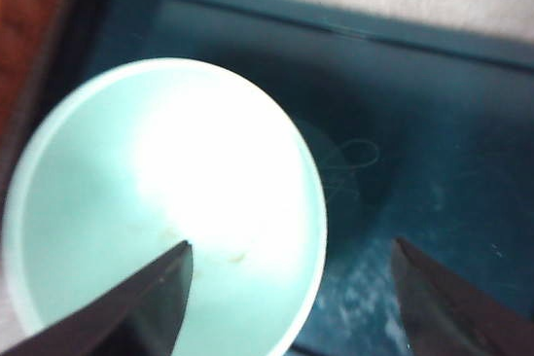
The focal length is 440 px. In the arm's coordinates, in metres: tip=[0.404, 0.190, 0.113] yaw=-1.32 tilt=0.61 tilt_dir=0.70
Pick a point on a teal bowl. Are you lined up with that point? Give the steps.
Teal bowl: at (166, 152)
Spot straight below the gripper: (313, 249)
Offset right in the image ~ -0.081 m
Offset up in the image ~ 0.041 m
Image right, in the arm's axes = (cos(yaw), sin(yaw)) = (cos(-1.32), sin(-1.32)) = (0.248, -0.969)
Image up, in the arm's axes = (-sin(yaw), cos(yaw)) = (0.969, 0.248)
Move = offset right * image right + offset up * image up = -0.081 * (0.248, -0.969) + 0.041 * (0.969, 0.248) = (0.020, 0.089) m
Goal = tip + move = (0.404, 0.190) + (0.020, 0.089) = (0.424, 0.279) m
Length of the move = sqrt(0.020**2 + 0.089**2) = 0.091 m
Lined up (within 0.02 m)? 0.091 >= 0.02, so no
